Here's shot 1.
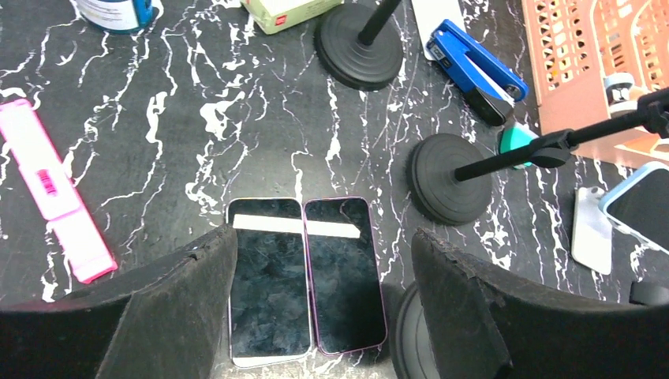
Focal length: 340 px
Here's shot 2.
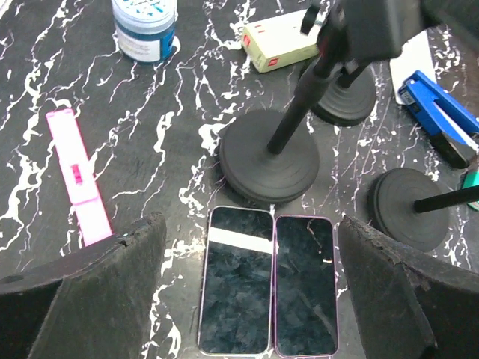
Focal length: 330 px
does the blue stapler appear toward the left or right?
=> right
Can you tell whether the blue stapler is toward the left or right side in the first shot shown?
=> right
